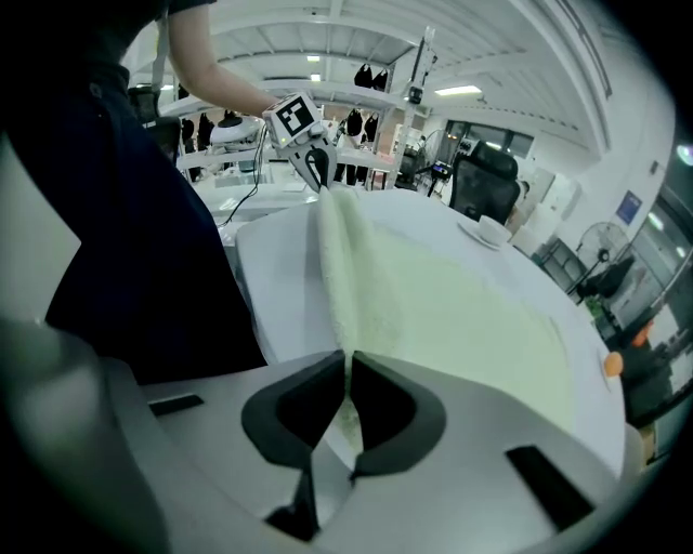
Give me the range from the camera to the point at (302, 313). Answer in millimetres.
It's 168mm away.
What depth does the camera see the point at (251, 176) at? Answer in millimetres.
It's 1374mm away.
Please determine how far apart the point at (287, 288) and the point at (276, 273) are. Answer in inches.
1.2in
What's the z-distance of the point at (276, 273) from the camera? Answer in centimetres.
Around 20.1cm.
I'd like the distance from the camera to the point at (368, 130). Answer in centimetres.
Approximately 118.1cm.
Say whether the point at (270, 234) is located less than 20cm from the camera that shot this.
No.
